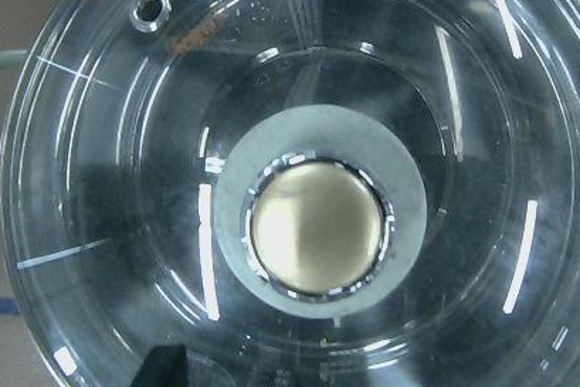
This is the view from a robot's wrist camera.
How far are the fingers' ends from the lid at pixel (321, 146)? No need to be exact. 61 mm.
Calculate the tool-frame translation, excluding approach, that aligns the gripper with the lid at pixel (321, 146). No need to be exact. 16 mm to the left, 45 mm up.
